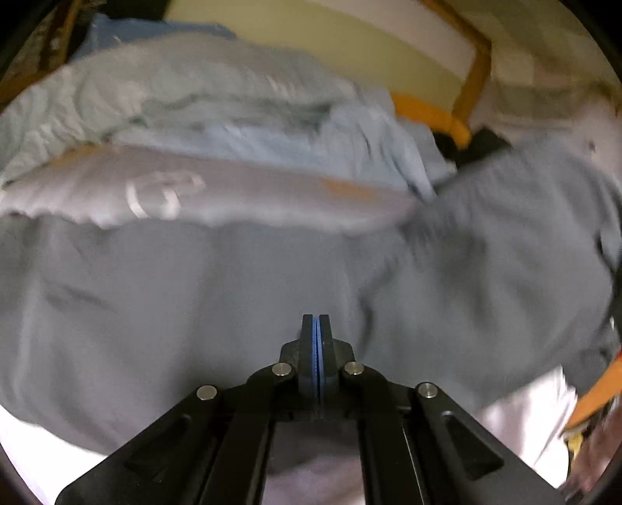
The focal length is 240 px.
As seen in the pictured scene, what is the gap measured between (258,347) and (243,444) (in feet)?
0.382

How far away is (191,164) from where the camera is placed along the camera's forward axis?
1.176ft

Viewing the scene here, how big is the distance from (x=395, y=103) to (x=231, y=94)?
67.0 centimetres

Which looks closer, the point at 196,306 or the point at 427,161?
the point at 196,306

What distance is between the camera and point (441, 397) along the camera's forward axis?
6.1 centimetres

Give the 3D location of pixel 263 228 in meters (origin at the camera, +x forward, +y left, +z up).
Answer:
(0.268, 0.053, 0.034)

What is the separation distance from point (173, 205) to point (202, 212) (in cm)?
4.5

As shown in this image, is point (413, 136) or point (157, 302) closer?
point (157, 302)

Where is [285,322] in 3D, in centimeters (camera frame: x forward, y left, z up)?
(18.2, 1.8, -4.9)

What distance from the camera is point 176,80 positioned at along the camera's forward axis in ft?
1.154

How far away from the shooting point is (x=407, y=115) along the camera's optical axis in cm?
75.9

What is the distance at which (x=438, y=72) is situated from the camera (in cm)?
78.2

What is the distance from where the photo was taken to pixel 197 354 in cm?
13.6

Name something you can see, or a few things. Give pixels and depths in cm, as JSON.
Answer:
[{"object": "grey garment", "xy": [194, 311], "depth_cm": 16.0}]

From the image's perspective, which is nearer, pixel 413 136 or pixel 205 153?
pixel 205 153

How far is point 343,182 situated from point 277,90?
31.7 centimetres

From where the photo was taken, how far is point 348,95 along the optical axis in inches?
22.29

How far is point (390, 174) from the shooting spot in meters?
0.546
